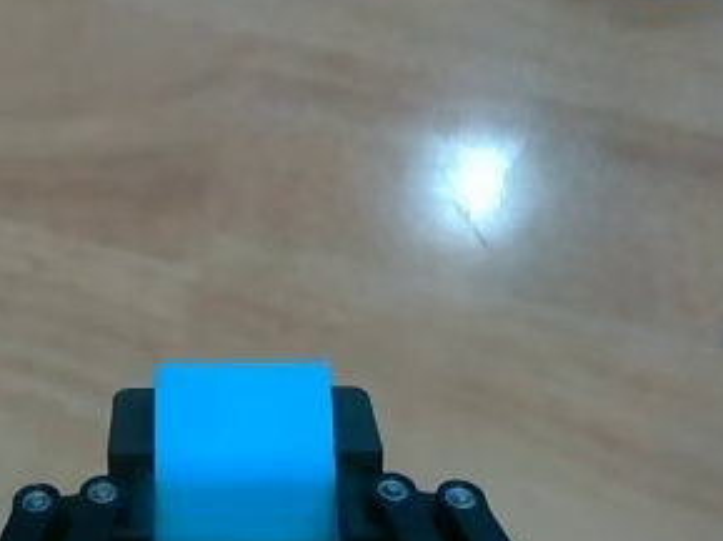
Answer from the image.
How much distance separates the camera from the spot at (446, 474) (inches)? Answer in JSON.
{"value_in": 9}
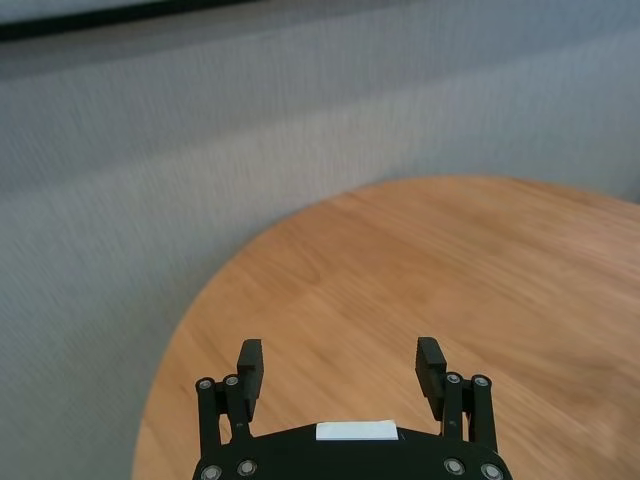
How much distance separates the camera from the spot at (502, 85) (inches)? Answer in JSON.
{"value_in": 22}
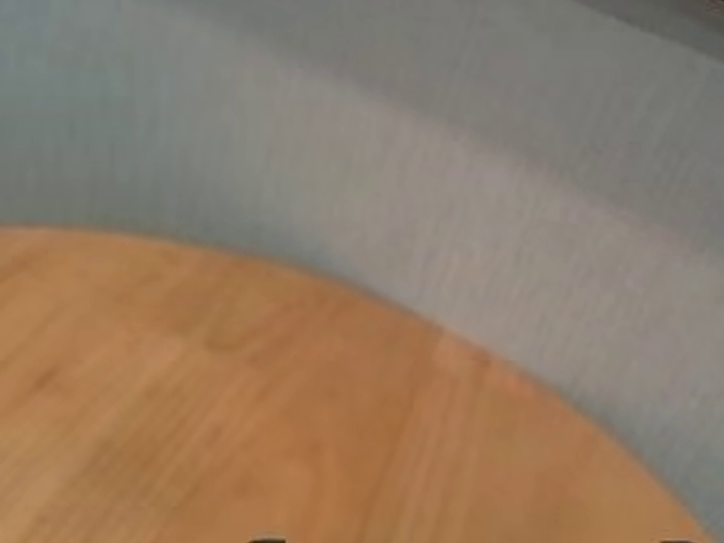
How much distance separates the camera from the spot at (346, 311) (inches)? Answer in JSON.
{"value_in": 22}
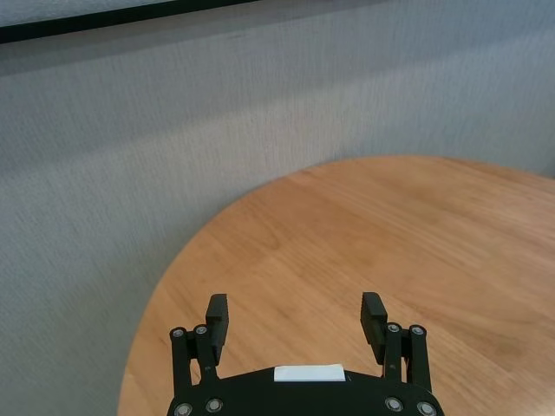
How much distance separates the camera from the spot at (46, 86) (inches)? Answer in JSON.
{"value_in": 13}
